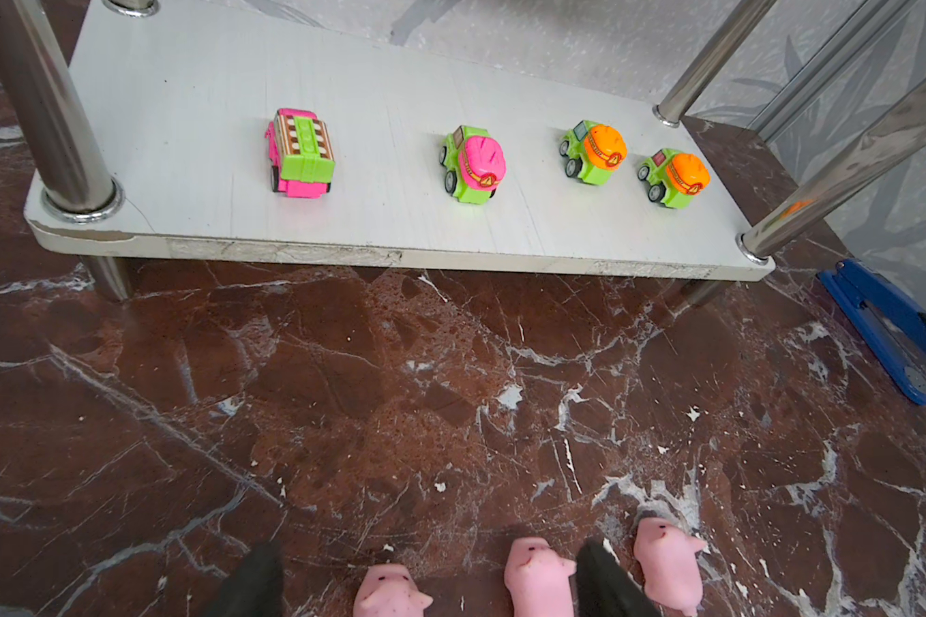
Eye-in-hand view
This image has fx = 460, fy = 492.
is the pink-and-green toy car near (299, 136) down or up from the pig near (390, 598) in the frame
Up
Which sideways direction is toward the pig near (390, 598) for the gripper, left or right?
Left
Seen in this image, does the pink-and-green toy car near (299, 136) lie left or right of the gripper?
Left
